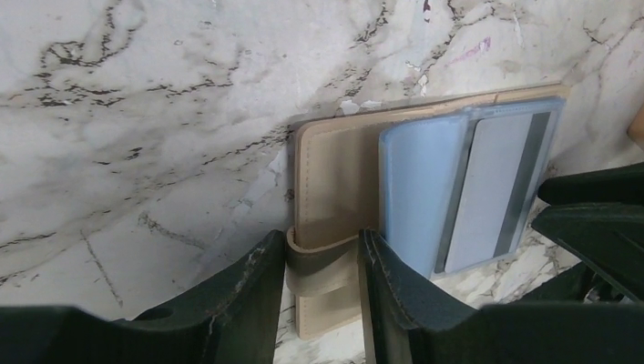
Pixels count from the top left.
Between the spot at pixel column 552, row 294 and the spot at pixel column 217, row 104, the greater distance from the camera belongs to the spot at pixel column 552, row 294.
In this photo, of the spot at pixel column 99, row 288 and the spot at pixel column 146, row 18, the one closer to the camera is the spot at pixel column 146, row 18.
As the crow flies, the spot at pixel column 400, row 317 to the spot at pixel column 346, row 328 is 5.6 inches.
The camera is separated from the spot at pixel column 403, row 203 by 6.5 inches.
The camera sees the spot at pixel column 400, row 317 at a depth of 2.7 inches.
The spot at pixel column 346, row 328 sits 7.9 inches from the camera.
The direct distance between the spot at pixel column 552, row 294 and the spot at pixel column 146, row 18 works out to 14.1 inches.
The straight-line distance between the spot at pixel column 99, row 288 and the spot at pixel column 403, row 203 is 4.5 inches.
